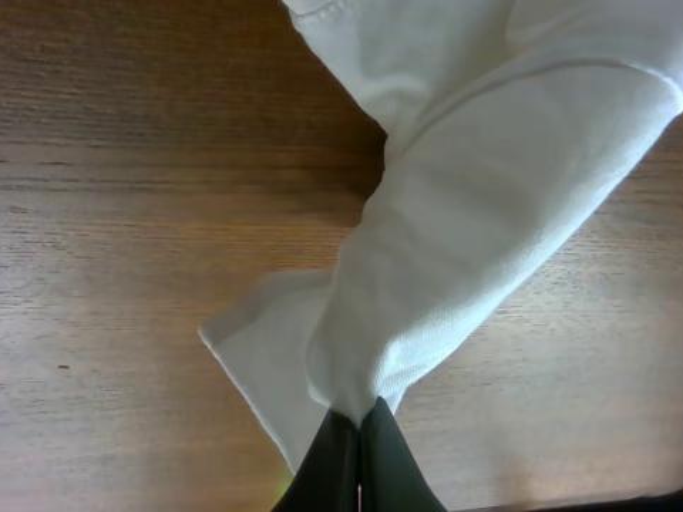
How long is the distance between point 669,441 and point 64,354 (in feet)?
1.51

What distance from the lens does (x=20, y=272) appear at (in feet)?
0.69

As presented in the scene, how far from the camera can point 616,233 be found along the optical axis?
0.24m

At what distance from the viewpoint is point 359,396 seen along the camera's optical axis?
0.09 m

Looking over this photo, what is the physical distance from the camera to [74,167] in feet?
0.61

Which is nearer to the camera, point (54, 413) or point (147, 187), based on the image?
point (147, 187)

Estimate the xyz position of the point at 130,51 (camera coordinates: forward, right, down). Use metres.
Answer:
(0.166, -0.075, -0.072)

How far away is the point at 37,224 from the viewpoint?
19.9 centimetres

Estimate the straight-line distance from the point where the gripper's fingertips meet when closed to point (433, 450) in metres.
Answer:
0.27

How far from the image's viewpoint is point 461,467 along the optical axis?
358mm

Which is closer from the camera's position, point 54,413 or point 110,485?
point 54,413

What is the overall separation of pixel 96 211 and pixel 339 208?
103 mm

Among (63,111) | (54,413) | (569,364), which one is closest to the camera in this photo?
(63,111)

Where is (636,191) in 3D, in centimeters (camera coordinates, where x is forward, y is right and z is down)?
(22.6, 15.0, -3.3)

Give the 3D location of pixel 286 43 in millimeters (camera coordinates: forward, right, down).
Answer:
(170, -20, -78)

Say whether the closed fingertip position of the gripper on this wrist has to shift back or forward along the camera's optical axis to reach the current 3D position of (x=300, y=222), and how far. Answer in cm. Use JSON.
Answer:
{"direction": "forward", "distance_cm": 11.9}

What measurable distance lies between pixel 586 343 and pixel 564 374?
0.03 m

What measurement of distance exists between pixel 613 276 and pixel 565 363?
0.07 metres

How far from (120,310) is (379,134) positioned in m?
0.15

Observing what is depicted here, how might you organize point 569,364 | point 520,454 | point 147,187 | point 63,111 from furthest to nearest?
point 520,454
point 569,364
point 147,187
point 63,111

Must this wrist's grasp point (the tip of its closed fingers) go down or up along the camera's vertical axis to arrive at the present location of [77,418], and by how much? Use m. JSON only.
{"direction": "down", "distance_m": 0.059}

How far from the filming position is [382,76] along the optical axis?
0.592 feet

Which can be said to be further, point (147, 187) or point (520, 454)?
point (520, 454)

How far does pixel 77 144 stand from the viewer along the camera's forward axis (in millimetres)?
183

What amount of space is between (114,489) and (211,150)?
255 millimetres

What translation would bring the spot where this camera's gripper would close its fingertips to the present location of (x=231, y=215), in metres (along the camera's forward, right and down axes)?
(0.112, -0.053, -0.052)

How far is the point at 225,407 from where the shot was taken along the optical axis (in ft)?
0.92
